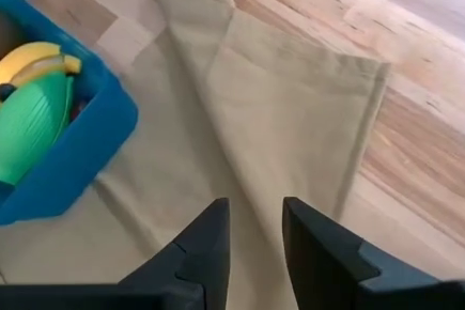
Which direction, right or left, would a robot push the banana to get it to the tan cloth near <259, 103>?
right
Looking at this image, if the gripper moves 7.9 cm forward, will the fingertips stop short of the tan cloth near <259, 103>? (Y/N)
Y.
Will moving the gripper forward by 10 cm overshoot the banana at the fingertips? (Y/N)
N.
